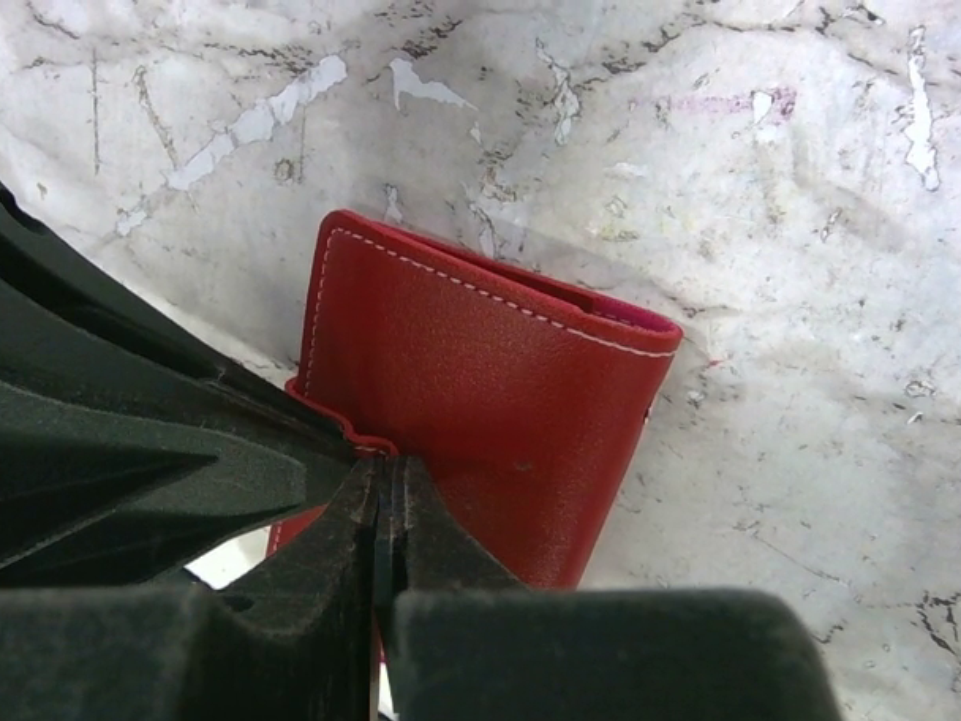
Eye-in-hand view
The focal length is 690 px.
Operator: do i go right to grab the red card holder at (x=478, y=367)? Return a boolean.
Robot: True
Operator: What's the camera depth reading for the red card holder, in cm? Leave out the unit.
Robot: 14
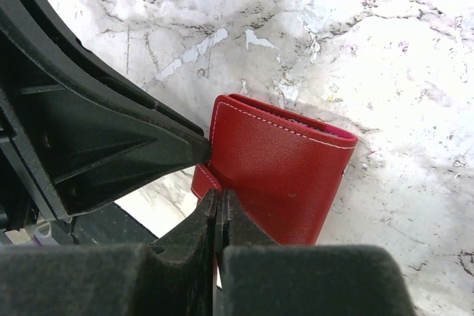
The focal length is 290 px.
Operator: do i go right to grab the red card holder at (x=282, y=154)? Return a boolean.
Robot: True
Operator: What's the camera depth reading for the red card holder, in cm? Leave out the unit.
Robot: 14
